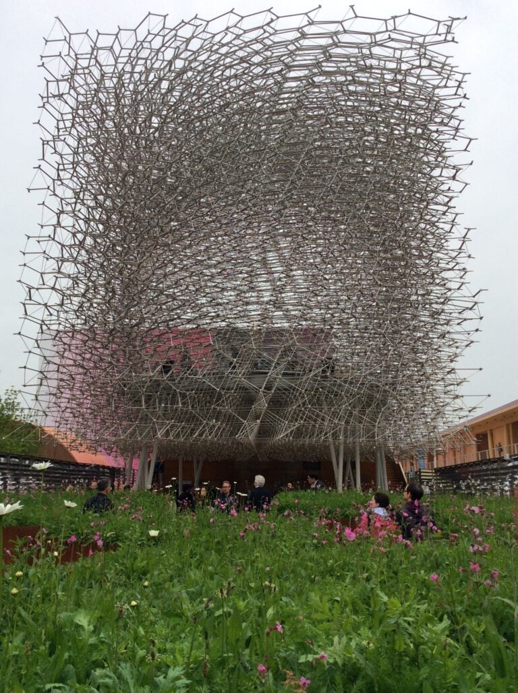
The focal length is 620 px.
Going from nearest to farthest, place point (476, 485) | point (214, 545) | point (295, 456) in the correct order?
1. point (214, 545)
2. point (476, 485)
3. point (295, 456)

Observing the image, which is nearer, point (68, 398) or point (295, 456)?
point (68, 398)

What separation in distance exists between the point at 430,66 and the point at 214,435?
15756 mm

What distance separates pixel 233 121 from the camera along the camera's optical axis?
2380cm

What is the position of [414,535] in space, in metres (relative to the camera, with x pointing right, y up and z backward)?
(1.42, -1.72, -5.63)

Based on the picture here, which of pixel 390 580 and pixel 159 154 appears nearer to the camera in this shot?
pixel 390 580

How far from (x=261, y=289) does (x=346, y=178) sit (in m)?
5.52

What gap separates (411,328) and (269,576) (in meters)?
21.2

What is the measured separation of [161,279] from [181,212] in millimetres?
2566

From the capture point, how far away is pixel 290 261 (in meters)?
22.9

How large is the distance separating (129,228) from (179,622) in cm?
2170

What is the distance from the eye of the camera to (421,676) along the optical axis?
2.31 m

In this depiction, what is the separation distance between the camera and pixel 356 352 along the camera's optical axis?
2367cm

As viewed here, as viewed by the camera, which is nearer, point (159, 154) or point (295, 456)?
point (159, 154)

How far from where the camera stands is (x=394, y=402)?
25703 millimetres

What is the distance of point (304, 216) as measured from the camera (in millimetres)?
23516

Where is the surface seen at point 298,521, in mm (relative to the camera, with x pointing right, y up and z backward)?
(448, -1985, -7012)

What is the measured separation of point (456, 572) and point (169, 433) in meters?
20.8

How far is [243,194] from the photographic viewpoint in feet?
77.8

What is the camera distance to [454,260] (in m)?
26.4

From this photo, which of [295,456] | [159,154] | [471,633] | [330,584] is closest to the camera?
[471,633]

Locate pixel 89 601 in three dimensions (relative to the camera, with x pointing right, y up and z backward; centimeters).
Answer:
(-91, -137, -331)

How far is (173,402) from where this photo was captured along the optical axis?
2550cm
